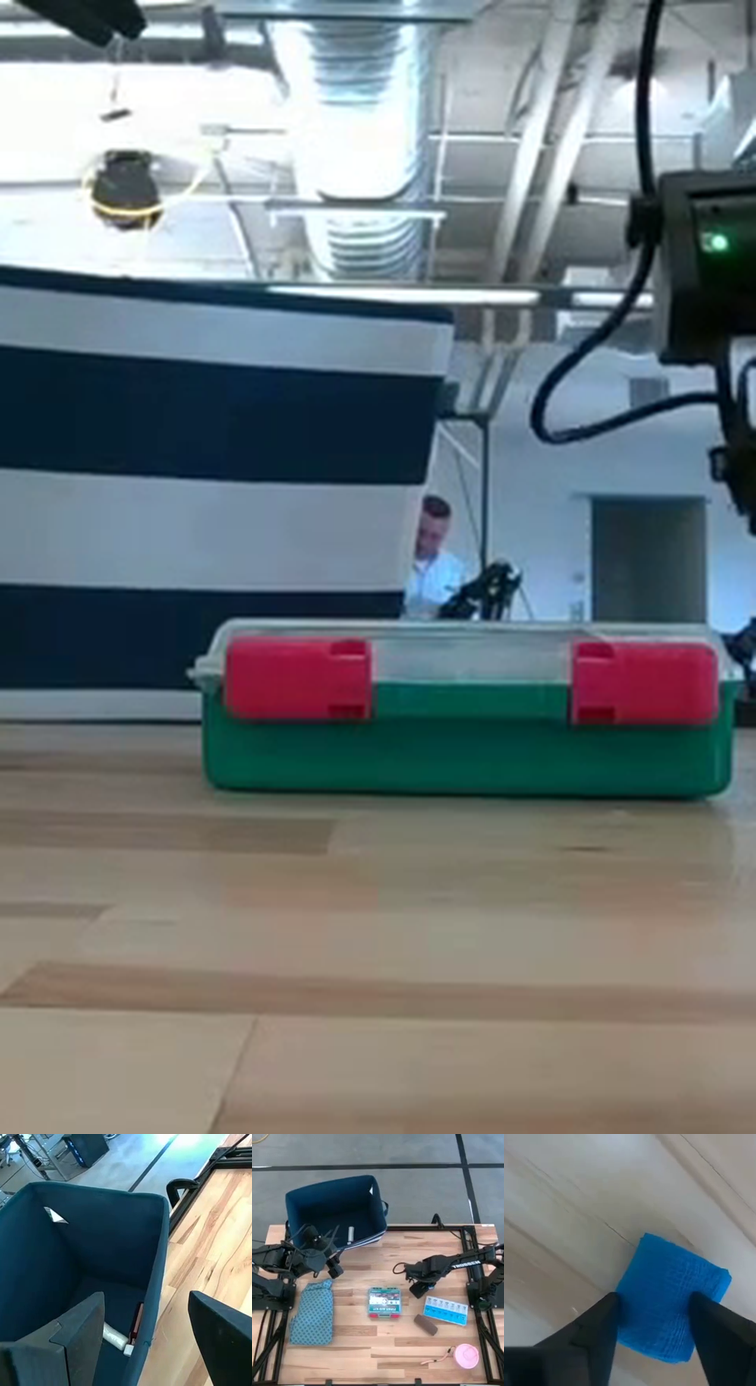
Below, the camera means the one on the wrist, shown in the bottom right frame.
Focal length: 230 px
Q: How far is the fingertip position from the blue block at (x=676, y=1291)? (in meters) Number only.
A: 0.014
